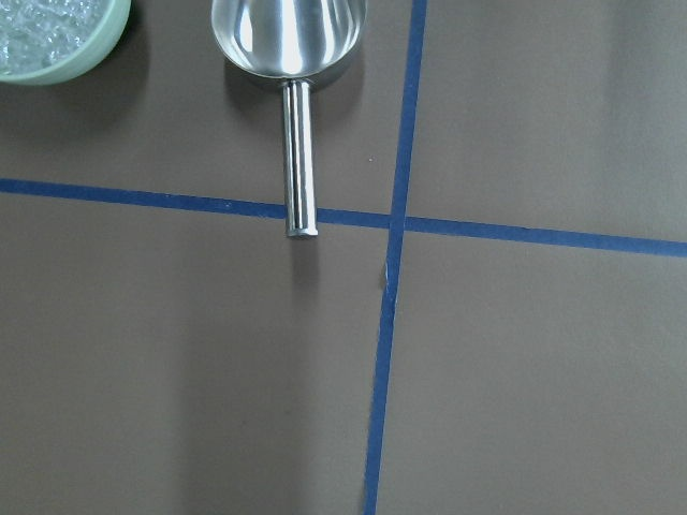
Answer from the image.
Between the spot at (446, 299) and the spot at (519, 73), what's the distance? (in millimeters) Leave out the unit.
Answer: 163
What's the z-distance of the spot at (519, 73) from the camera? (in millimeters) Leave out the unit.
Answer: 339
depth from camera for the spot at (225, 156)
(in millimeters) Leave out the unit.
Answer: 345
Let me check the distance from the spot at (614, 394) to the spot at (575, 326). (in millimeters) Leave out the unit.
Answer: 53
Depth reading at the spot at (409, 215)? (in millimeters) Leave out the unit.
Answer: 341
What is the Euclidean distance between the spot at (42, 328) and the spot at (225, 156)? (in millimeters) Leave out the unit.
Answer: 178
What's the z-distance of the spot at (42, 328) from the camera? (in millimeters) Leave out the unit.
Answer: 348
